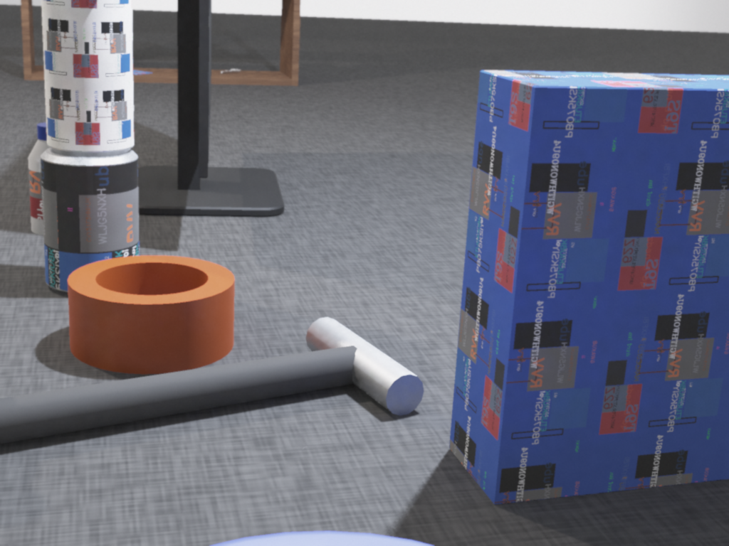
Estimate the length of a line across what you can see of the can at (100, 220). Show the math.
Real size ≈ 7.2 cm
Edges: (43, 221), (138, 220)
Size in the image = √((138 − 43)² + (221 − 220)²) = 95 px
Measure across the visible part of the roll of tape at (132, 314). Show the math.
Real size ≈ 10.8 cm
Edges: (69, 314), (233, 314)
Size in the image = 233 − 69 = 164 px
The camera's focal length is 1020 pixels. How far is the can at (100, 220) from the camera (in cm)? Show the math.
Distance from the camera = focal length × real size / size in the image = 1020 × 7.2 / 95 = 77.3 cm
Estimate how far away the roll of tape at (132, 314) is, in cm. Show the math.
Distance from the camera = focal length × real size / size in the image = 1020 × 10.8 / 164 = 67.2 cm
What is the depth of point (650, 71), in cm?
303.2
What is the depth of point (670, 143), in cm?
49.0
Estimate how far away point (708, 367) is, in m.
0.536
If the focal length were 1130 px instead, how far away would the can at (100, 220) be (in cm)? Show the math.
Distance from the camera = focal length × real size / size in the image = 1130 × 7.2 / 95 = 85.6 cm
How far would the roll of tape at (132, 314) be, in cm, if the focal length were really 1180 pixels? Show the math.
Distance from the camera = focal length × real size / size in the image = 1180 × 10.8 / 164 = 77.7 cm
